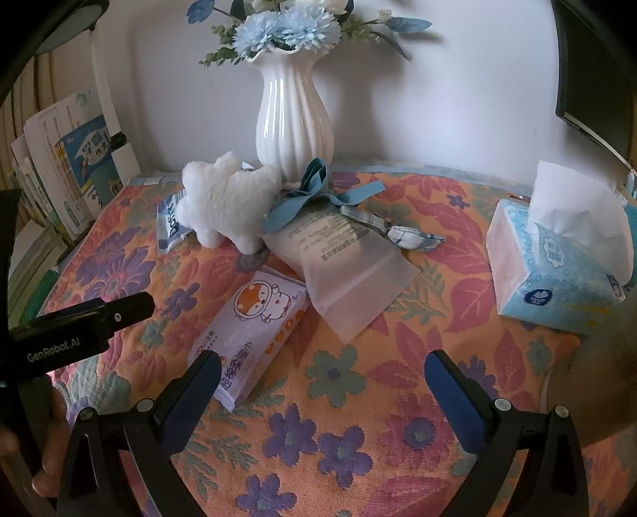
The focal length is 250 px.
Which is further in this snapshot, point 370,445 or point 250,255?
point 250,255

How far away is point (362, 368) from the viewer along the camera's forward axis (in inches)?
5.18

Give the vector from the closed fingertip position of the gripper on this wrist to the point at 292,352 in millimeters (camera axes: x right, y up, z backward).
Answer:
(-18, -5, -12)

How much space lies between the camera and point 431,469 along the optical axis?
87 mm

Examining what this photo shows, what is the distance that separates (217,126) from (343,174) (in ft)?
0.81

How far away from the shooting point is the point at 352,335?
143mm

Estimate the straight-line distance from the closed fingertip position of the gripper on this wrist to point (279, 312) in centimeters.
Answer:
3.2

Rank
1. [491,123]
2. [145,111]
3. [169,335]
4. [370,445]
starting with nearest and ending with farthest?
[370,445] < [169,335] < [491,123] < [145,111]

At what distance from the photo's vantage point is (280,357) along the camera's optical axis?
0.458ft

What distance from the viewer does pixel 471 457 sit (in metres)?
0.09

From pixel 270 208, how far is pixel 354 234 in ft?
0.24

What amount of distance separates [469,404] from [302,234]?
5.16 inches

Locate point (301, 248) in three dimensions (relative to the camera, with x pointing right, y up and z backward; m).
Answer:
(-0.012, 0.021, -0.150)

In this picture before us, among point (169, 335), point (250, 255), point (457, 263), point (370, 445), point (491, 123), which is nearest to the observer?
point (370, 445)

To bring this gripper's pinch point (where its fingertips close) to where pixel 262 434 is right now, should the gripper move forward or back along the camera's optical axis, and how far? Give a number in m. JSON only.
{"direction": "back", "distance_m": 0.021}

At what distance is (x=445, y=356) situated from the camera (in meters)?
0.09

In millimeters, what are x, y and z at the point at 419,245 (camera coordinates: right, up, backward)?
(66, 25, -154)

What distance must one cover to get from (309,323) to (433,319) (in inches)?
3.18

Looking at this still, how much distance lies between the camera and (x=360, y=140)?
1.080 ft

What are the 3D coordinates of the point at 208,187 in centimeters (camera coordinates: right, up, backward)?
(-9.0, 7.6, -17.1)

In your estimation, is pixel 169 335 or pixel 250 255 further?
pixel 250 255

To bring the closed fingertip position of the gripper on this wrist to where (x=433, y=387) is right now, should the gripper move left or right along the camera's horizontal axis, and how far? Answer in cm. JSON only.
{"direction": "right", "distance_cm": 4.9}

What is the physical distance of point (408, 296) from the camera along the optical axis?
0.531ft

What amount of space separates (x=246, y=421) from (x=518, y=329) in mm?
188

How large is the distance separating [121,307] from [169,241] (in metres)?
0.10

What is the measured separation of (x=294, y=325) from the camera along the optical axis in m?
0.15
